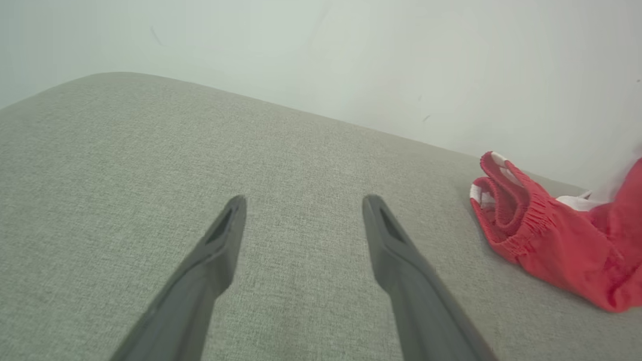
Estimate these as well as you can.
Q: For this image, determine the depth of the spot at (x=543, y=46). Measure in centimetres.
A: 57.2 cm
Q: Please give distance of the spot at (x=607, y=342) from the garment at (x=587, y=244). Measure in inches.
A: 3.2 in
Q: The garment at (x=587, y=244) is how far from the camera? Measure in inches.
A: 9.4 in
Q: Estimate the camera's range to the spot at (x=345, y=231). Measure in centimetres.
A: 24.1 cm
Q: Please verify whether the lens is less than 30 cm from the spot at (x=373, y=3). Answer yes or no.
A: no
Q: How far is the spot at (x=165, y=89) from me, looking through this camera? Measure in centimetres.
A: 39.6 cm
